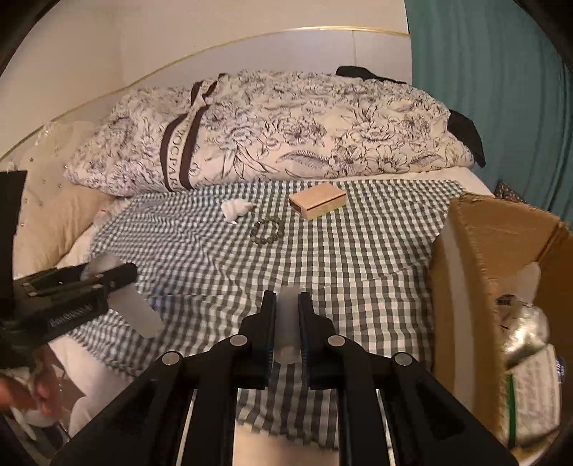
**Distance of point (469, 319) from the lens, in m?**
Around 0.12 m.

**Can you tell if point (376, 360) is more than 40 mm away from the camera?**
yes

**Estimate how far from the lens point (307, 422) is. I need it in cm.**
18 cm, roughly.

